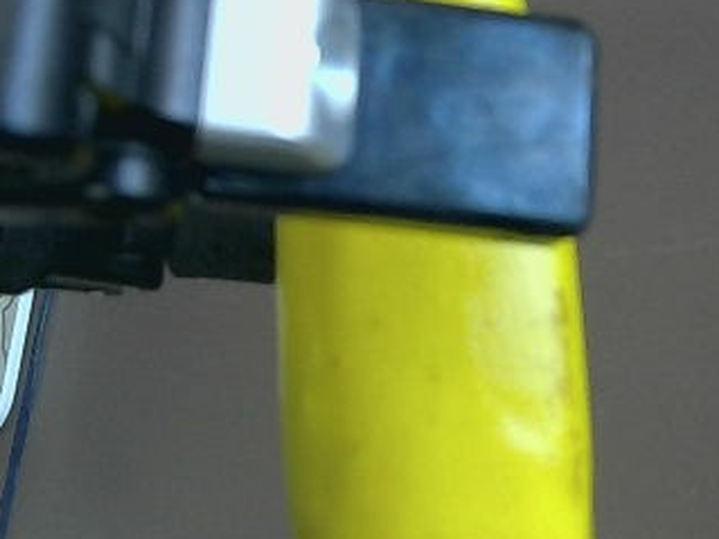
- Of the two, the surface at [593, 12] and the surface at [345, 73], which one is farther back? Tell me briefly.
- Probably the surface at [593, 12].
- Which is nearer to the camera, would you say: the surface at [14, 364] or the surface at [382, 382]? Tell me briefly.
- It looks like the surface at [382, 382] is nearer.
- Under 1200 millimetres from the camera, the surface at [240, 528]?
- yes
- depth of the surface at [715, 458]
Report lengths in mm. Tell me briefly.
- 405 millimetres or so.
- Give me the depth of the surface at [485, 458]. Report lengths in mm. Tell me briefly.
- I'd say 113 millimetres.
